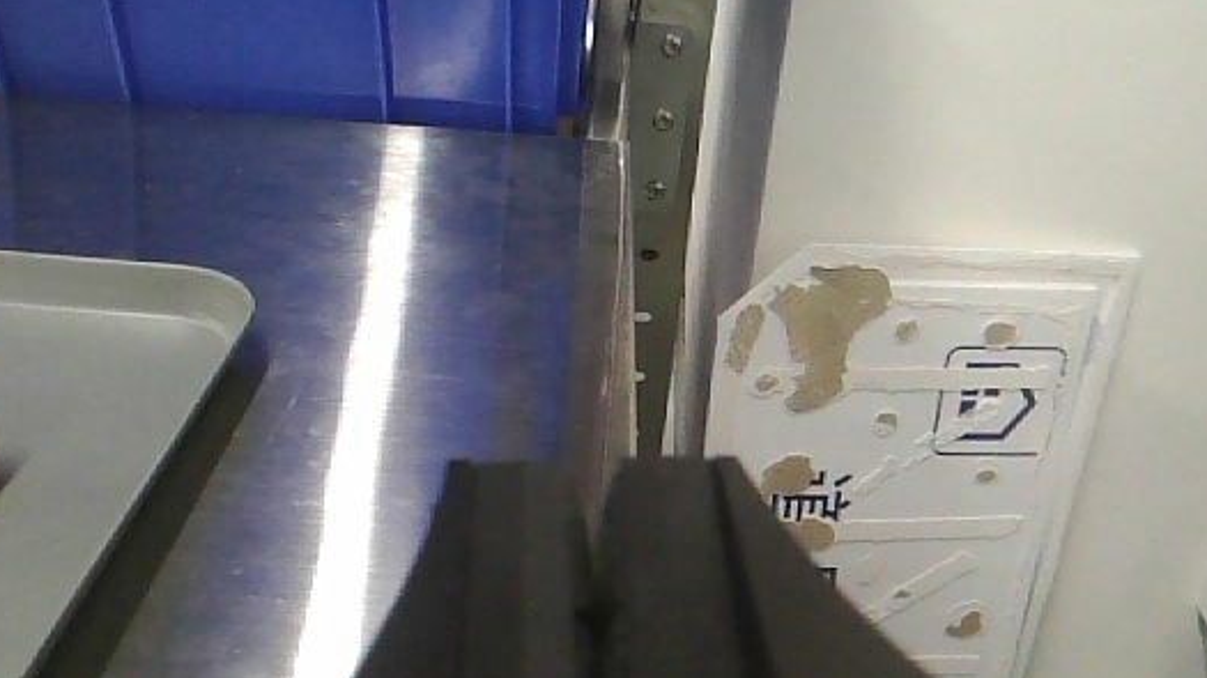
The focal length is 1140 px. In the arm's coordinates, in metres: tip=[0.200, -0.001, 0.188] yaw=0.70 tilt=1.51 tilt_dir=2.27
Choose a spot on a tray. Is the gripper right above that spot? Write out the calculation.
Tray: pixel (63, 405)
Going straight down, the gripper lands: below the picture
Offset right in the picture ≈ -0.153 m
Offset up in the picture ≈ 0.194 m
Picture right, in the arm's axes = (cos(yaw), sin(yaw)) = (cos(0.70), sin(0.70)) = (0.765, 0.644)
Picture up, in the arm's axes = (-sin(yaw), cos(yaw)) = (-0.644, 0.765)
Move = offset right · picture right + offset up · picture up = -0.153 · (0.765, 0.644) + 0.194 · (-0.644, 0.765) = (-0.242, 0.050) m
Goal = tip + move = (0.200, -0.001) + (-0.242, 0.050) = (-0.042, 0.049) m
Distance to move = √((-0.242)² + 0.050²) = 0.247 m
Lined up (within 0.02 m)? 0.247 ≥ 0.02, so no
